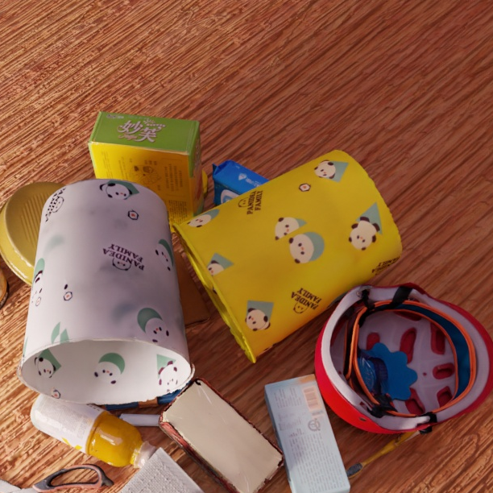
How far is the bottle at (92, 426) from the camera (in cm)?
106.1
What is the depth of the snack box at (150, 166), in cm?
116.6
